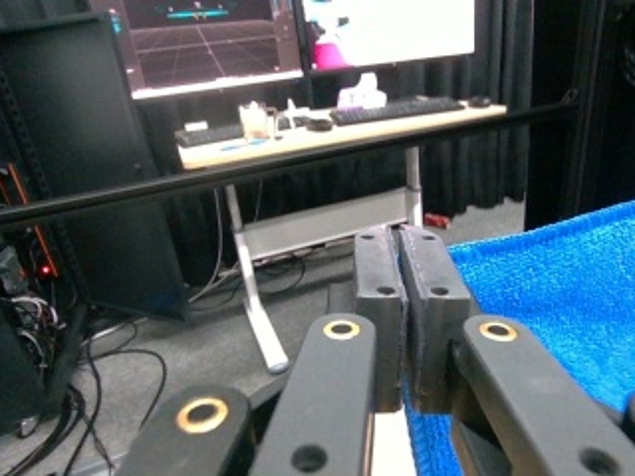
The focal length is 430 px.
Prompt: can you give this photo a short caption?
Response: a dark robot gripper in front of a desk with two screens.

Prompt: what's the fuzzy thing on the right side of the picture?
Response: it looks like a blue towel.

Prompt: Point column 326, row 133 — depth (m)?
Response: Roughly 1.24m from the viewpoint.

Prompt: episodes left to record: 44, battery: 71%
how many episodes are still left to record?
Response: there are 44 episodes left to record.

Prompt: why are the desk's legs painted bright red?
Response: they aren't red, the desk's legs are white or light grey.

